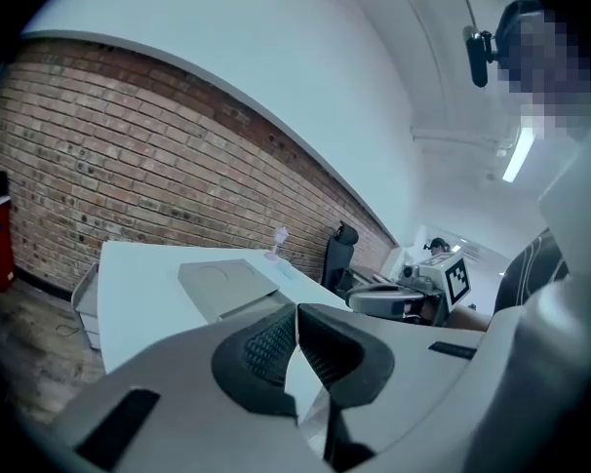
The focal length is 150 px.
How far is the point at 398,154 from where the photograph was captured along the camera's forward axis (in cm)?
140.4

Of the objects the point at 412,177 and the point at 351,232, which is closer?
the point at 351,232

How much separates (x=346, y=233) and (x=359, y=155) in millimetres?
638

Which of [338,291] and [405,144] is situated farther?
[405,144]

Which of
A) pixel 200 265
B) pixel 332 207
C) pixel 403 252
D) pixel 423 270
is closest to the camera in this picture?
pixel 423 270

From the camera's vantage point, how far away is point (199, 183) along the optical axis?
621 mm

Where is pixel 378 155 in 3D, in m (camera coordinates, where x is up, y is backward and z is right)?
(0.762, -1.178, 0.790)

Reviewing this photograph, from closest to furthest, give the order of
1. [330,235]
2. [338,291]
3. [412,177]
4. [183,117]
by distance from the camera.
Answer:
[183,117] → [338,291] → [330,235] → [412,177]

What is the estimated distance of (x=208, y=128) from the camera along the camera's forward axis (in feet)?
1.75

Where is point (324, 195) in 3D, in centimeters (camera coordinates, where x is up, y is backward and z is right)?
(32.6, -113.5, 23.0)

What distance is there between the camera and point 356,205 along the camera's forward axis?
144.9 cm

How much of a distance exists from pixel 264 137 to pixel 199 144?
345mm

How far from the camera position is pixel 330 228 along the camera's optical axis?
1335 millimetres

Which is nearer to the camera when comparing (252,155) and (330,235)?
(252,155)

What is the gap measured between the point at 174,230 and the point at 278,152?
2.355 feet

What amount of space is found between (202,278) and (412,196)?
2994 millimetres

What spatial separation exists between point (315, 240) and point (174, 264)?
1061 mm

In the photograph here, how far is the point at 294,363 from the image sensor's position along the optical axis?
0.840 ft

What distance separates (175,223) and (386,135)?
1856 millimetres

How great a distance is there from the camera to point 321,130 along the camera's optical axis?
75.0 cm

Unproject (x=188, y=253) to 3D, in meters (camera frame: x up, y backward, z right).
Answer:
(-0.060, -0.449, -0.375)

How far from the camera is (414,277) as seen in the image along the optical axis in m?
0.20

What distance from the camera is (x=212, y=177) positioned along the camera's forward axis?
646 mm
